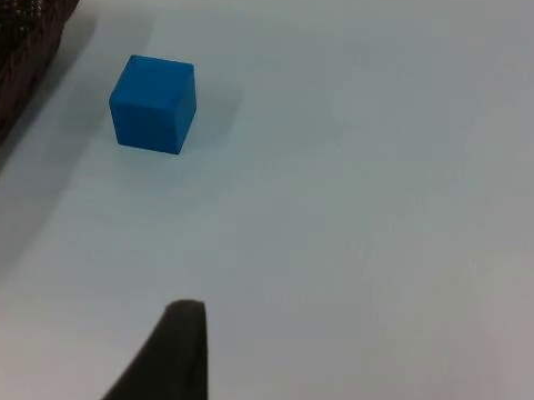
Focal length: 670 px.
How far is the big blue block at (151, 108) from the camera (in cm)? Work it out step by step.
Real size ≈ 6.7 cm
Opposite edges: (145, 147), (160, 59)
Size in pixels = sqrt((160 - 145)^2 + (147 - 59)^2) = 89 px
Distance = focal length * real size / size in pixels = 670 * 6.7 / 89 = 50.4 cm
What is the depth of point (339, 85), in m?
0.556
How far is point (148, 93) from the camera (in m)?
0.483
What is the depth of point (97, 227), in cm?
46.6
